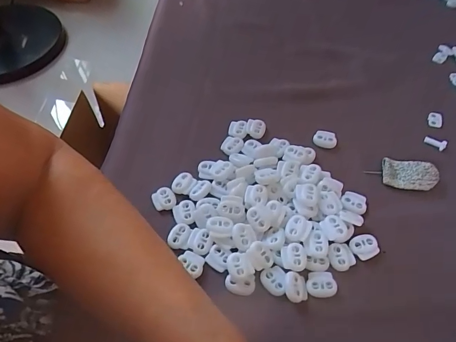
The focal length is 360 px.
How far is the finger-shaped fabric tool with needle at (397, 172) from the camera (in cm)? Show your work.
Edges: (364, 171), (439, 179)
True span ≈ 6.8 cm
Apparent span = sqrt((439 - 364)^2 + (179 - 171)^2) = 75 px
Distance from the camera = focal length * true span / apparent span = 360 * 6.8 / 75 = 32.6 cm
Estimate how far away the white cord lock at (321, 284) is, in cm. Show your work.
Edges: (306, 285), (337, 285)
True span ≈ 2.3 cm
Apparent span = 337 - 306 = 31 px
Distance from the camera = focal length * true span / apparent span = 360 * 2.3 / 31 = 26.7 cm
